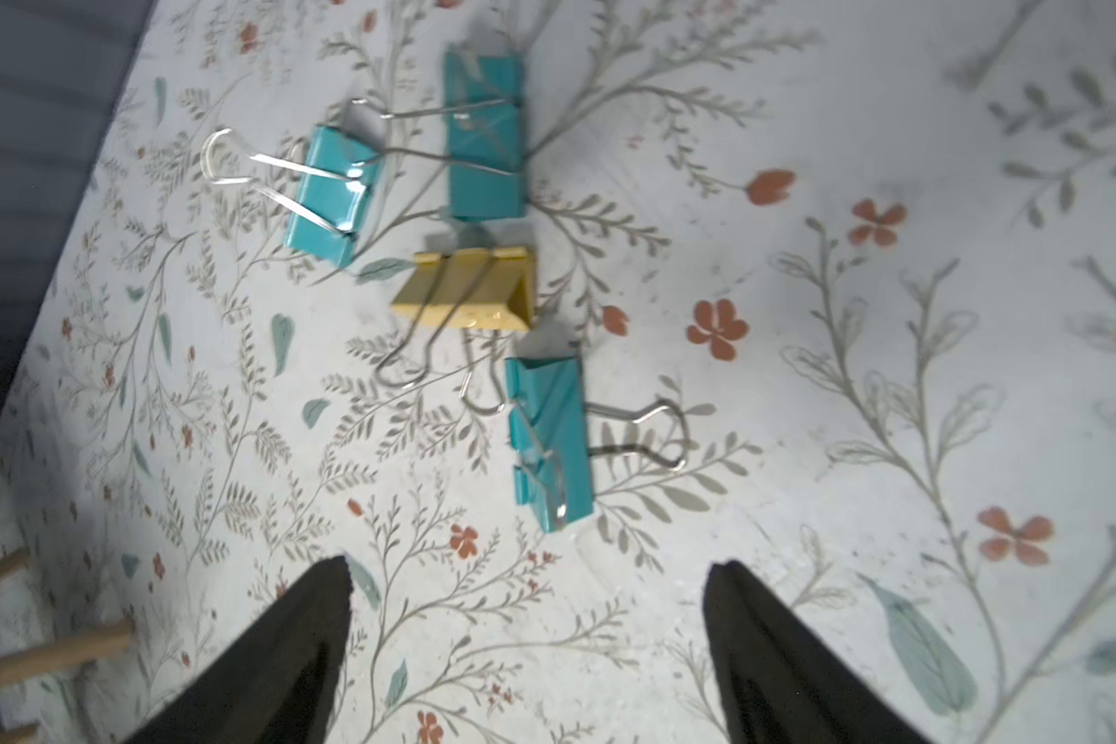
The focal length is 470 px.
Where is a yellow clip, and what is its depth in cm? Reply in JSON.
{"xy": [470, 298], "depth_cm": 15.8}
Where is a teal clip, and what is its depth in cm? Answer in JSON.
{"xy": [545, 440], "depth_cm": 15.2}
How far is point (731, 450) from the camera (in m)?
0.140
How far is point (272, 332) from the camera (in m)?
0.243
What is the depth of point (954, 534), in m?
0.116
